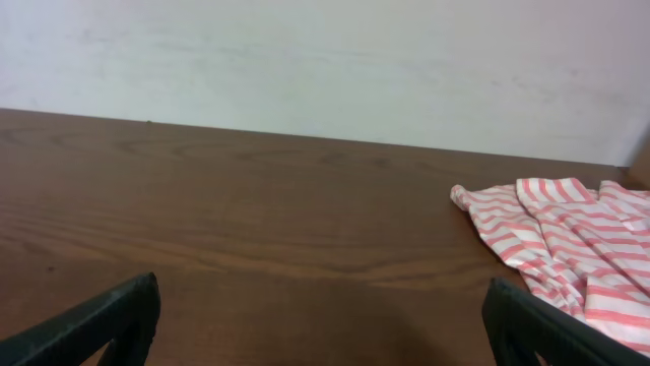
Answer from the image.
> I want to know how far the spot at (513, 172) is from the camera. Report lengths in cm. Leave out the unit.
55.5
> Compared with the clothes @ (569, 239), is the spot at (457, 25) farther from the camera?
yes
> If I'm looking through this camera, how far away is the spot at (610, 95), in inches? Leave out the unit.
21.5
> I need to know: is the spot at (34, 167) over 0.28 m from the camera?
yes
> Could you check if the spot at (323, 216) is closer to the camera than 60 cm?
yes
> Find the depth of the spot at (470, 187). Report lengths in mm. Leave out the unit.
499
